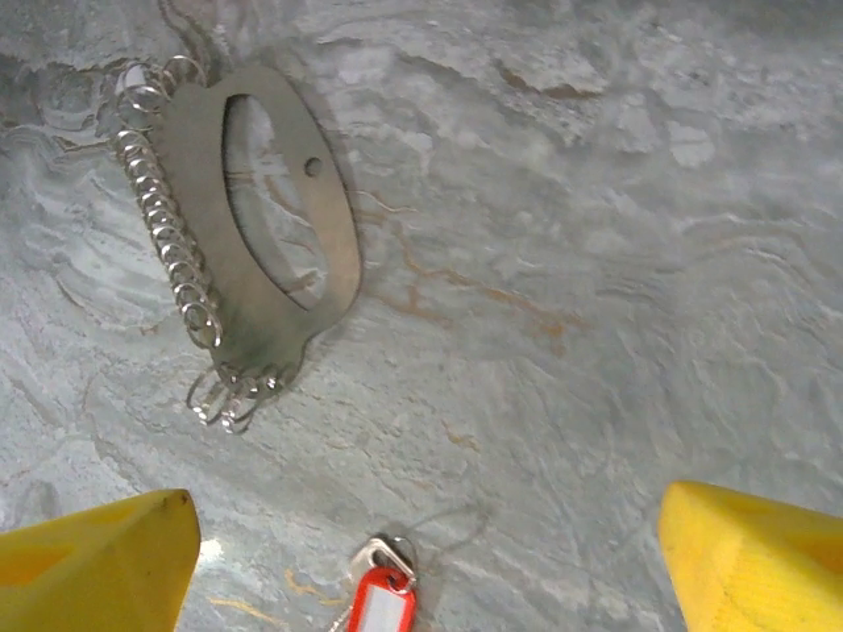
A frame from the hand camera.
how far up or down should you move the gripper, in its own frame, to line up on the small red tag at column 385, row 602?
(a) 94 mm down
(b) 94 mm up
a
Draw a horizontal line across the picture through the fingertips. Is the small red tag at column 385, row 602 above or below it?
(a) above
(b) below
b
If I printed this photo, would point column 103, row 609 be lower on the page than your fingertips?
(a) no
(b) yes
b
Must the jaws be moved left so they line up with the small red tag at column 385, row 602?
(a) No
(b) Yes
b
